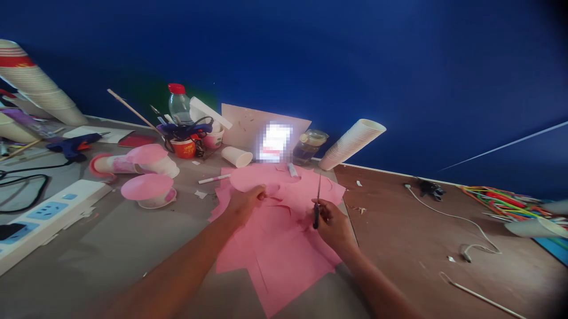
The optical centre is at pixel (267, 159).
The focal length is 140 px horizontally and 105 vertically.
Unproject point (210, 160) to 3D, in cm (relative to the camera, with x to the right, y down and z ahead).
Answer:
(-17.7, 0.4, 43.6)

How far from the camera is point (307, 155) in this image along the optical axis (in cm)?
45.1

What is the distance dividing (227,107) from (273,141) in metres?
0.187

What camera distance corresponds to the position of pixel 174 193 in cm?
32.9

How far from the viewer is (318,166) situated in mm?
515

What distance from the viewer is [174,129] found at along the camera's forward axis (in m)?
0.328

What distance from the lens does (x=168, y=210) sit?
30.7cm

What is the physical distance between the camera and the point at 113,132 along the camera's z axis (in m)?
0.446

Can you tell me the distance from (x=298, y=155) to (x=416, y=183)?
0.503 metres

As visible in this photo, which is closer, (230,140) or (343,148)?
(343,148)

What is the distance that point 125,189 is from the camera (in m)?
0.255

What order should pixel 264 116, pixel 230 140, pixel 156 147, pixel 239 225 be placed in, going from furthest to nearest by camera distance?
pixel 230 140 → pixel 264 116 → pixel 156 147 → pixel 239 225

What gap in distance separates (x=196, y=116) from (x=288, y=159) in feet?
1.038

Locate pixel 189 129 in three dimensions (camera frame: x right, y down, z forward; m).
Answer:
(-0.185, -0.094, 0.333)

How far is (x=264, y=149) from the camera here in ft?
1.596

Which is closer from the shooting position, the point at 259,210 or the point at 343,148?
the point at 259,210

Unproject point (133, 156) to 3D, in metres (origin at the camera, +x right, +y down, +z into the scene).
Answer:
(-0.270, -0.009, 0.284)

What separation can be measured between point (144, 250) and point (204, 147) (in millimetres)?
363

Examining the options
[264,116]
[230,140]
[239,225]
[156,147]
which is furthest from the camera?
[230,140]

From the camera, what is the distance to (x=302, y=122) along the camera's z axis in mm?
403

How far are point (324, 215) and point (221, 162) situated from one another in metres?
0.334

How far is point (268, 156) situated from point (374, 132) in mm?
305
